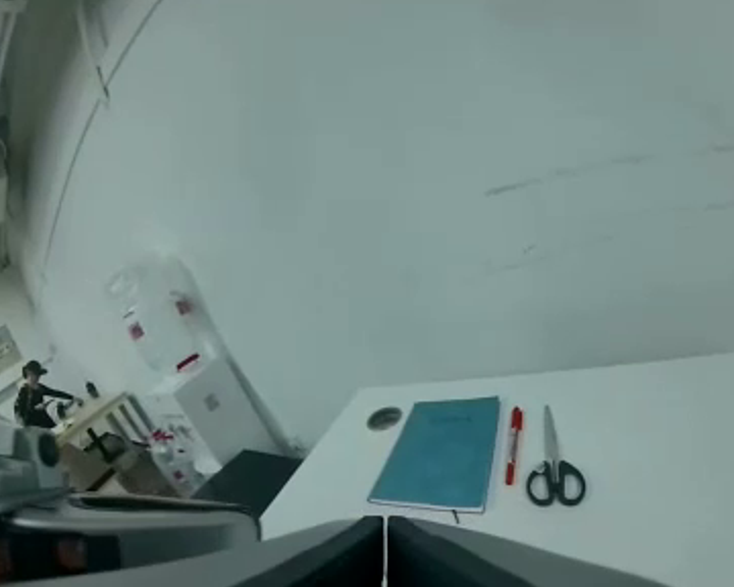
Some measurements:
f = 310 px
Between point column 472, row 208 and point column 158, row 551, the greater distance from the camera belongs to point column 472, row 208.
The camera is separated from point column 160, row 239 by 47 inches.
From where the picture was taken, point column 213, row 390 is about 45 inches away.
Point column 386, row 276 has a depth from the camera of 31 inches.
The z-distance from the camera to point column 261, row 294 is 40 inches.
